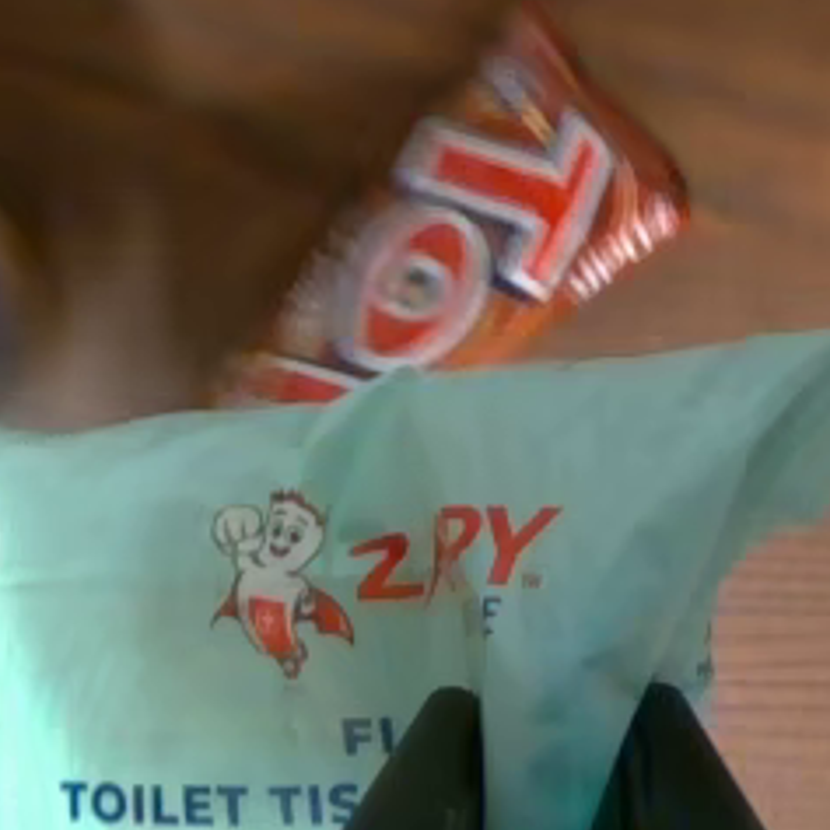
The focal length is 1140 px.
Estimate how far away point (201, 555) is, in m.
0.099
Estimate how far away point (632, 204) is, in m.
0.206
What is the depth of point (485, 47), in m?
0.217
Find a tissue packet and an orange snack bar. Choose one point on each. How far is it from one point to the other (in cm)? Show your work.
Tissue packet: pixel (127, 625), depth ≈ 10.0 cm
Orange snack bar: pixel (527, 204), depth ≈ 19.9 cm
Difference across the image ≈ 6.0 cm
Depth difference = 19.9 − 10.0 = 9.9 cm
Distance = √(difference across the image² + depth difference²) = √(6.0² + 9.9²) = 11.6 cm
